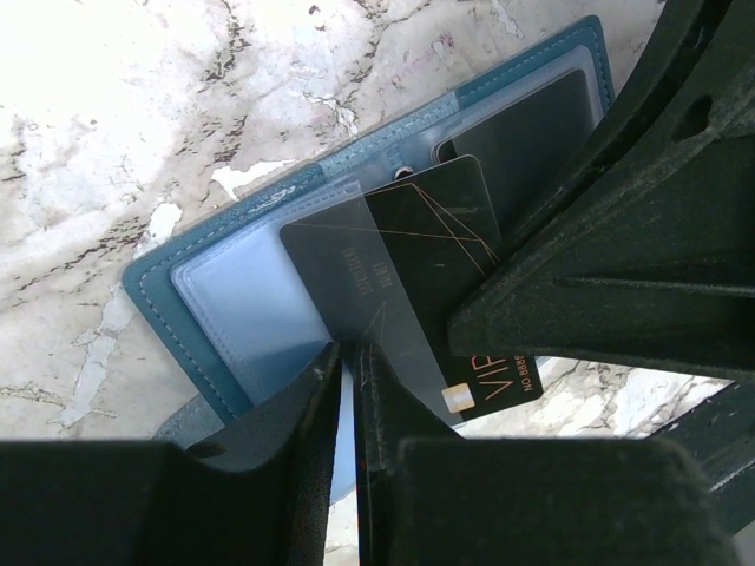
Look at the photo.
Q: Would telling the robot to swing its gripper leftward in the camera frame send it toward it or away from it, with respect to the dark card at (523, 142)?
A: away from it
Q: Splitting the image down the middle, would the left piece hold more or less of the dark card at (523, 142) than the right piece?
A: less
